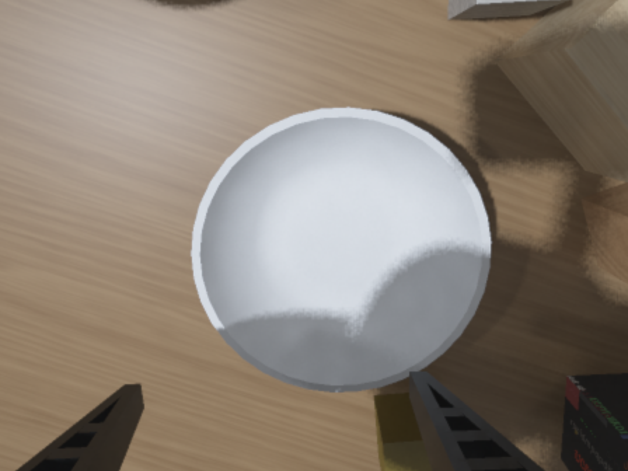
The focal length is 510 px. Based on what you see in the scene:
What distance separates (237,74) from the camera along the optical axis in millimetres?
191

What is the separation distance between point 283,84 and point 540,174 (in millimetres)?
106

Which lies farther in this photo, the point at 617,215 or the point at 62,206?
the point at 62,206

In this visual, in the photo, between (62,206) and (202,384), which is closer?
(62,206)

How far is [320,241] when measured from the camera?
0.204 metres

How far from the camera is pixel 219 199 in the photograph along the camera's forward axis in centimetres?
17.7

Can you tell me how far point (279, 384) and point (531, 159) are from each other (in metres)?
0.142

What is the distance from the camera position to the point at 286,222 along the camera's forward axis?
0.662 feet

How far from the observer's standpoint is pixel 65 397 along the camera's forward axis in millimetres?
228

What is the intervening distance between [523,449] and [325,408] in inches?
3.64

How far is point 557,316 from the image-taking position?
217 millimetres

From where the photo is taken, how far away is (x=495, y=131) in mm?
196

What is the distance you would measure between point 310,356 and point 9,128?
149 mm

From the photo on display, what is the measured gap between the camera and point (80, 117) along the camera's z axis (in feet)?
0.639

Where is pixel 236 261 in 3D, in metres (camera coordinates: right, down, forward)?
(-0.030, 0.010, 0.196)

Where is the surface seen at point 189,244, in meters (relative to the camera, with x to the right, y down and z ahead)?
(-0.052, 0.004, 0.209)

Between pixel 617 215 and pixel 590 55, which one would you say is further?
pixel 617 215
